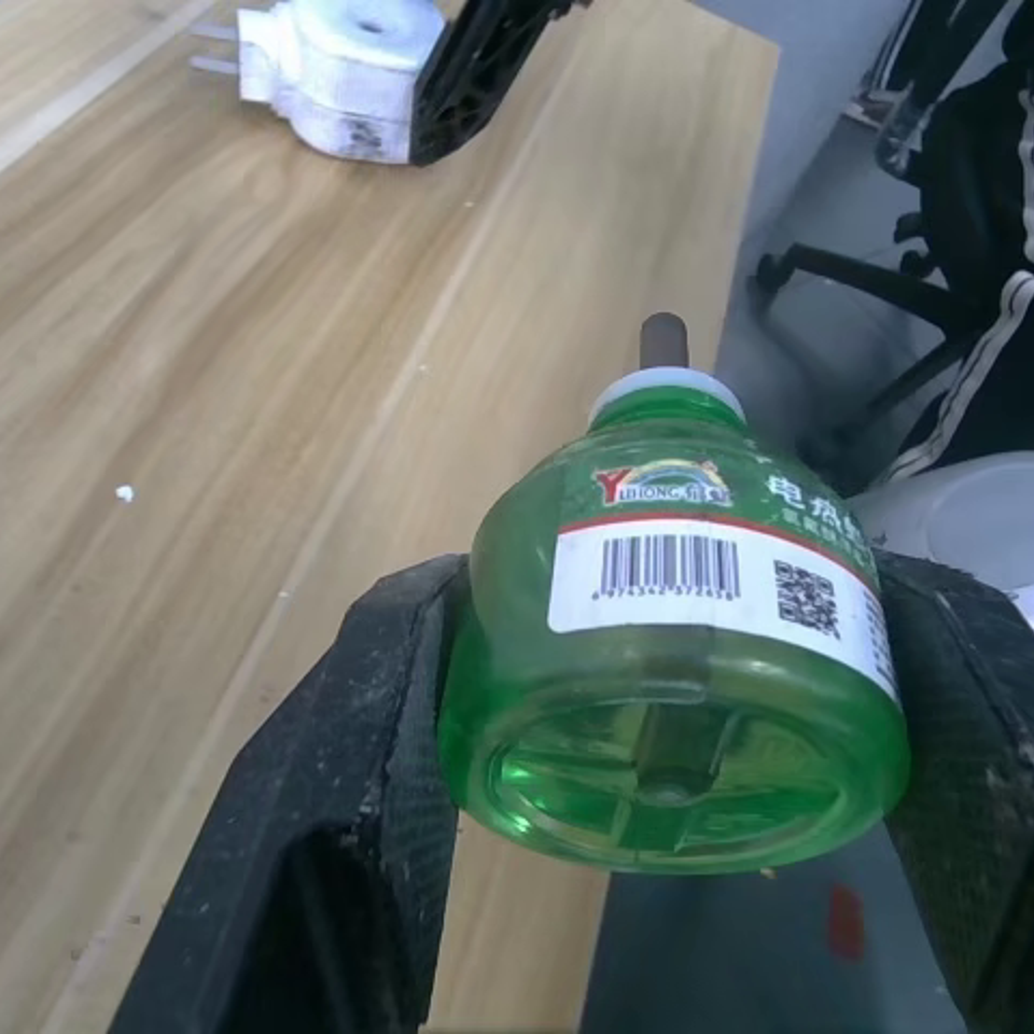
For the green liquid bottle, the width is five centimetres.
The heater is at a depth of twenty-nine centimetres.
